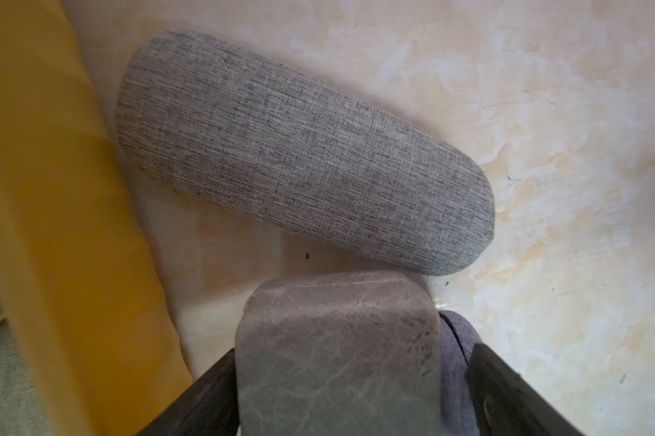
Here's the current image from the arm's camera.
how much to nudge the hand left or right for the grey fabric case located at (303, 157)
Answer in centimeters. Left: 1.9 cm
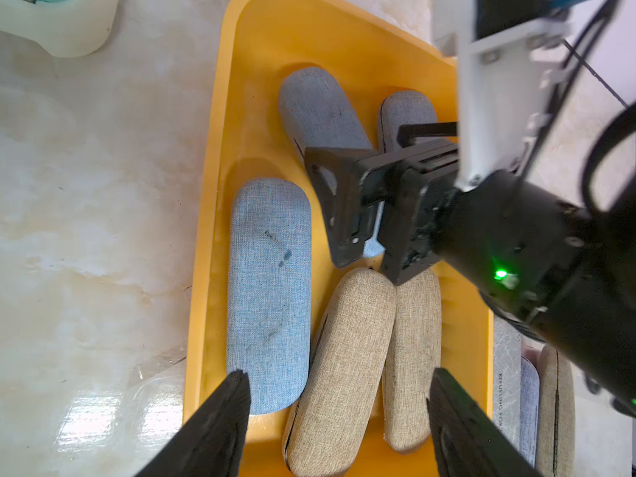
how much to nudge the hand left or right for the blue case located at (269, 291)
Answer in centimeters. Left: 4.5 cm
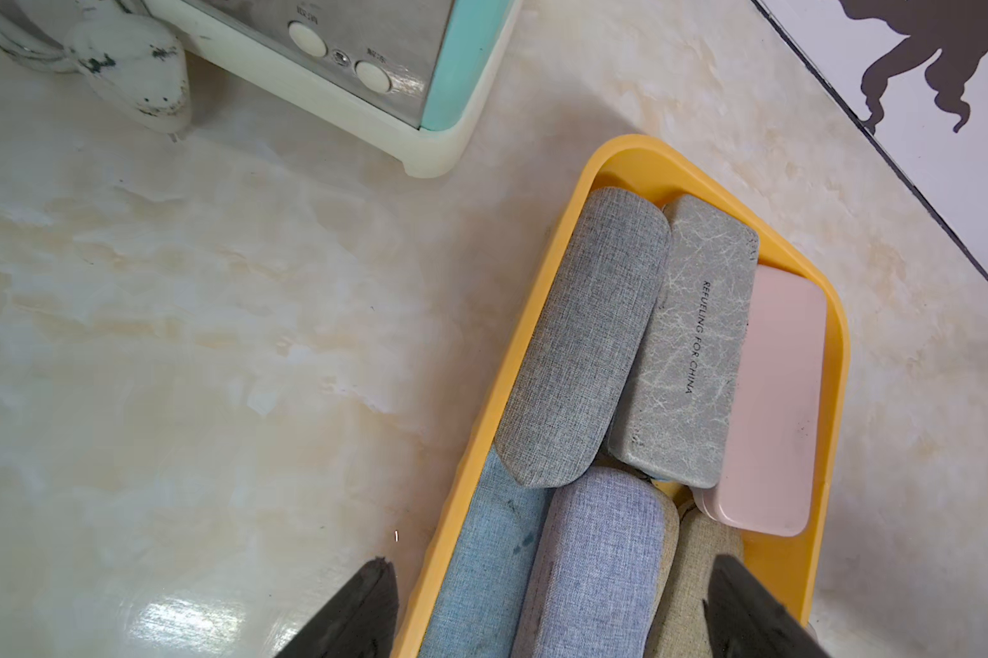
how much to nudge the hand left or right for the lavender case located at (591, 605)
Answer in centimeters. Right: 2.2 cm
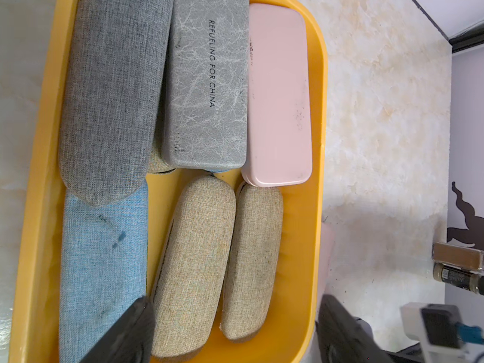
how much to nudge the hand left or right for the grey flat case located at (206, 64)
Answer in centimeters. Left: 1.9 cm
